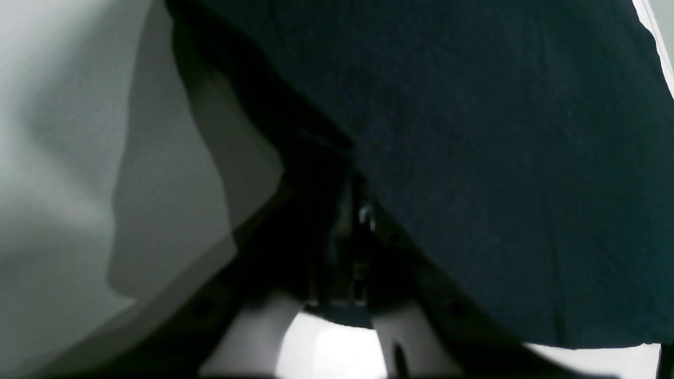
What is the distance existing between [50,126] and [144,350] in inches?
3.02

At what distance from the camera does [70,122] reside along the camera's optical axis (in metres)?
0.091

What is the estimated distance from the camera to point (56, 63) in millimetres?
91

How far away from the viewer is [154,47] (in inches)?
4.07

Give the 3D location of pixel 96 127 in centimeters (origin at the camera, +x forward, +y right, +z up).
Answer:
(9.4, -7.3, 1.9)

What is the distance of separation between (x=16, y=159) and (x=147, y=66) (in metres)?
0.045

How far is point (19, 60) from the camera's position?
8.7 cm

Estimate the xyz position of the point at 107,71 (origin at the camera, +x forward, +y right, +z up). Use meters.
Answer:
(0.097, -0.073, 0.037)

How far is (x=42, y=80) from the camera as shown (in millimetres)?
89

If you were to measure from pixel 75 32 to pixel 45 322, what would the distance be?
0.086 m

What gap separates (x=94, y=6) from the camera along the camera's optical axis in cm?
9.8

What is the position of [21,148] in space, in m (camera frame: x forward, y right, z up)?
(0.085, -0.088, 0.011)

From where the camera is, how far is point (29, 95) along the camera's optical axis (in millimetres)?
87

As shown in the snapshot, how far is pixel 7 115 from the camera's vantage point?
8.4 centimetres

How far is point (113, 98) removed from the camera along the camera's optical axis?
0.097m

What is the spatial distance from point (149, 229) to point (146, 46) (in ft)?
0.200

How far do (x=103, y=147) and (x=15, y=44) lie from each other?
37 millimetres
